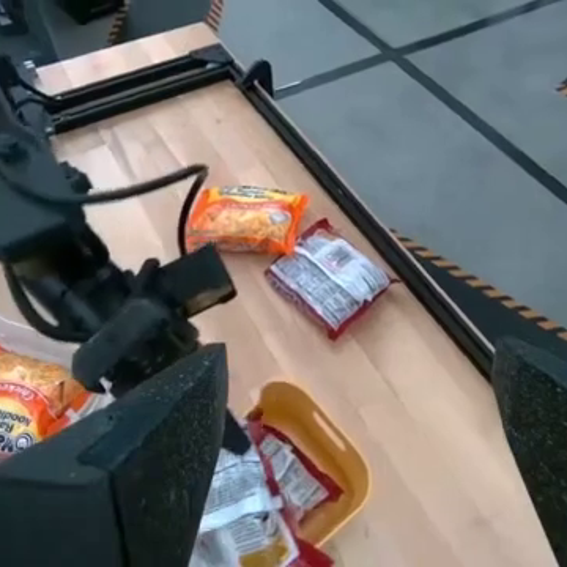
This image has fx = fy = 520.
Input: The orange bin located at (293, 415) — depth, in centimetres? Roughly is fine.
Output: The estimated depth of the orange bin from the camera is 52 cm.
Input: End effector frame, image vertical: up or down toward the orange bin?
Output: As shown by the wrist cam, the gripper reaches the orange bin in aim by moving down.
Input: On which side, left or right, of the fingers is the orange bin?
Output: The side of the gripper that the orange bin is on is the left.
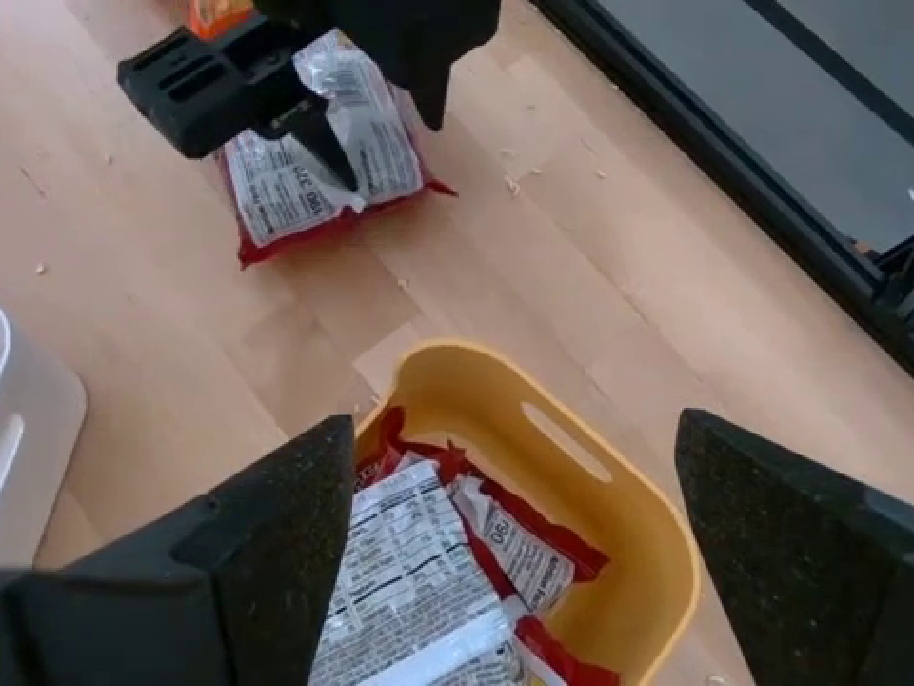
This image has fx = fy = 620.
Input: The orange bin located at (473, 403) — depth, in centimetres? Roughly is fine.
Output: The estimated depth of the orange bin located at (473, 403) from the camera is 28 cm.
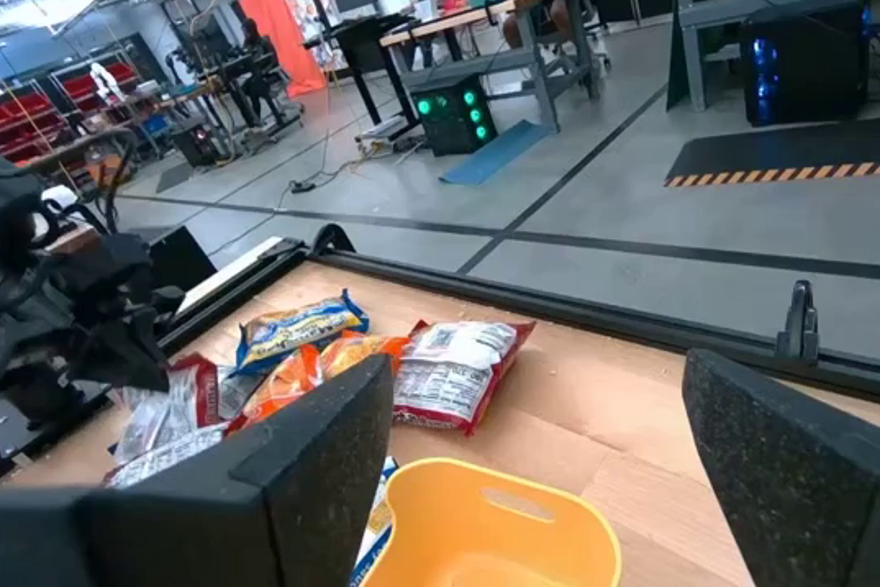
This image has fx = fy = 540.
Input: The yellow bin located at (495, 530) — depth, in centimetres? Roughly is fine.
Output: The estimated depth of the yellow bin from the camera is 29 cm.
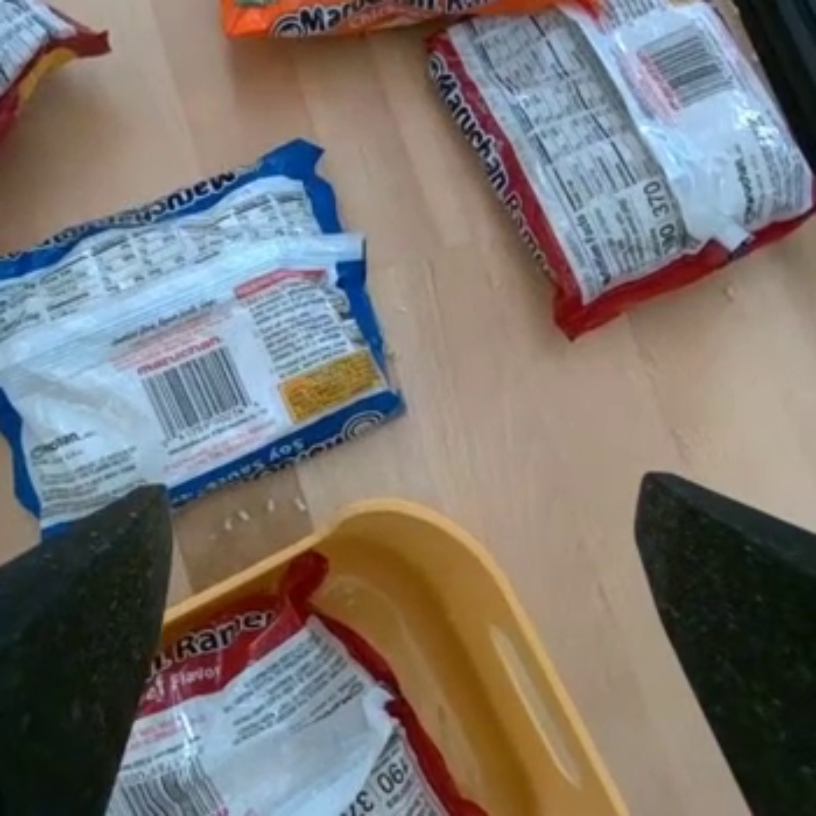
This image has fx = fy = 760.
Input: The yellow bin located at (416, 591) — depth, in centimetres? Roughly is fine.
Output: The estimated depth of the yellow bin from the camera is 25 cm.
